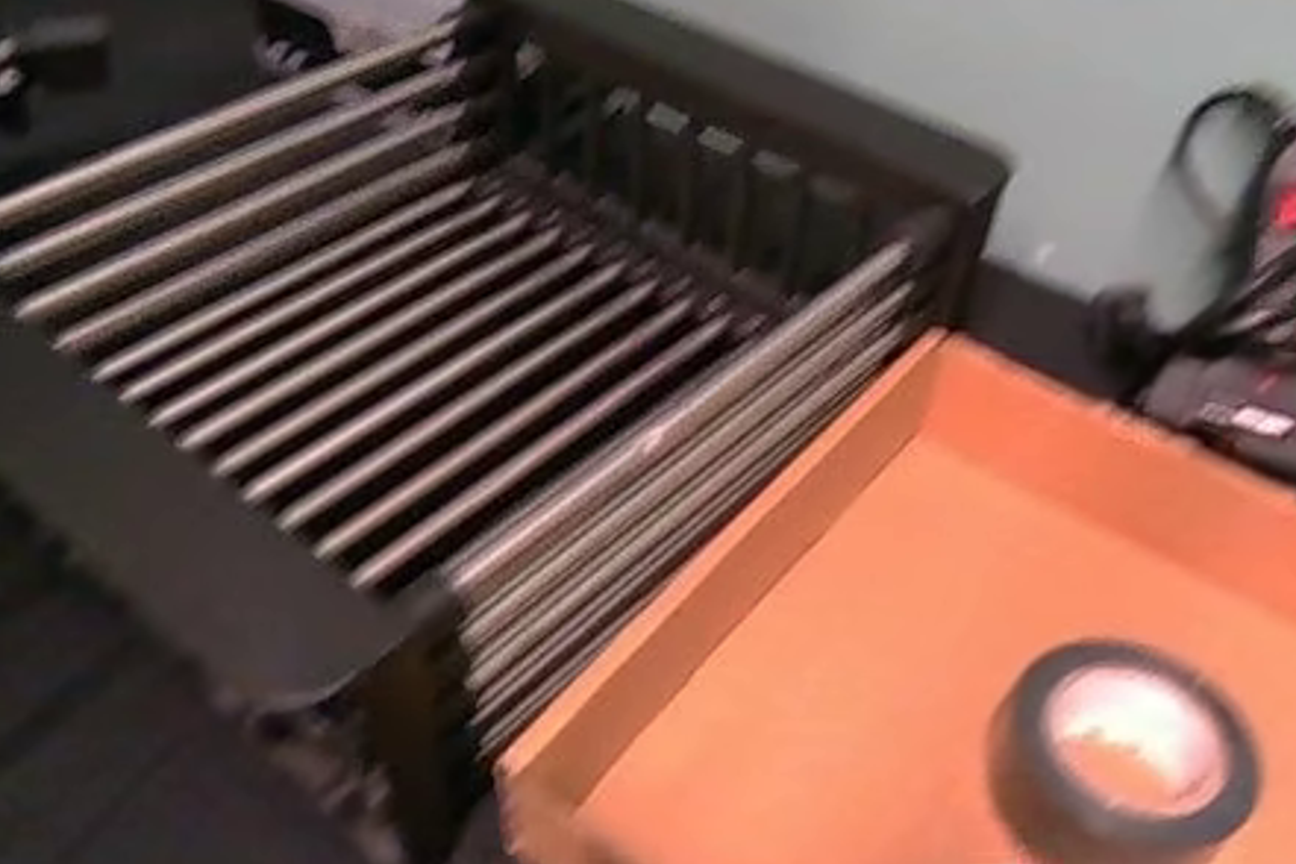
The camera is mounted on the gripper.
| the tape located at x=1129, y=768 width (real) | 0.058 m. |
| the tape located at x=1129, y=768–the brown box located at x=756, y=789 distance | 0.098 m. |
